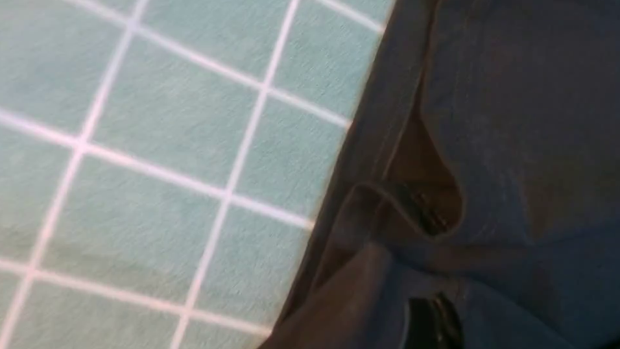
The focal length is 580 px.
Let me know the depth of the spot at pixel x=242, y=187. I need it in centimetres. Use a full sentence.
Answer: The estimated depth of the spot at pixel x=242, y=187 from the camera is 20.1 cm.
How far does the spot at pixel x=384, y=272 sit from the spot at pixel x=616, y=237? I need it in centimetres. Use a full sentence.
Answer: Going straight from the spot at pixel x=616, y=237 to the spot at pixel x=384, y=272 covers 11.3 cm.
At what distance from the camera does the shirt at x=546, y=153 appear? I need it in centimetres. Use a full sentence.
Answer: The camera depth at the shirt at x=546, y=153 is 23.9 cm.
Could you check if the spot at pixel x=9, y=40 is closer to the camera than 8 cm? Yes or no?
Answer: no
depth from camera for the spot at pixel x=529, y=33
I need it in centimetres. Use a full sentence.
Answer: In camera coordinates, the spot at pixel x=529, y=33 has a depth of 24.3 cm.
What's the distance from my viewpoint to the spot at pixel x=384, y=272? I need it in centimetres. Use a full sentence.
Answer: From the lens, the spot at pixel x=384, y=272 is about 20.4 cm away.
